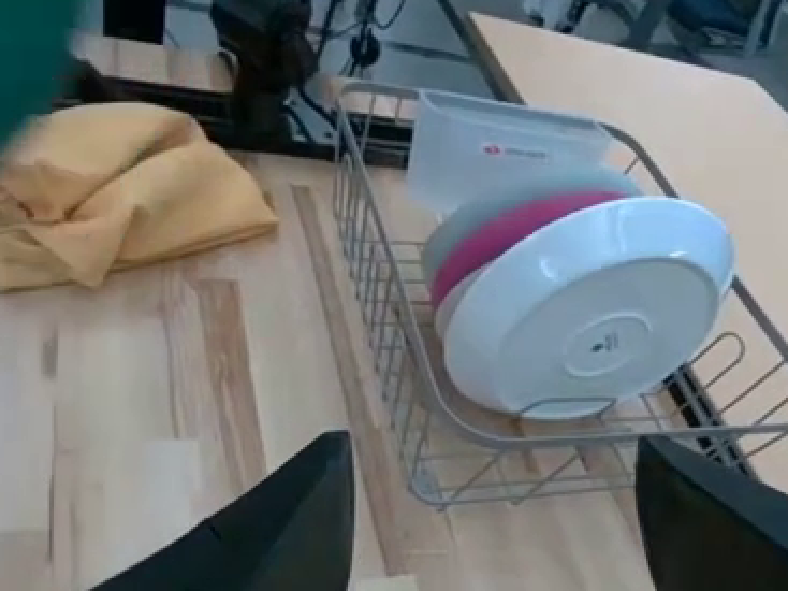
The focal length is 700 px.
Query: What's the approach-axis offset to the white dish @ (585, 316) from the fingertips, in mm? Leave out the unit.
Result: 362
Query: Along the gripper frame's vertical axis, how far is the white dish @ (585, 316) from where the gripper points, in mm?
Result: down by 93
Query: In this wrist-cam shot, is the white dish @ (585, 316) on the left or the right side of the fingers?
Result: right
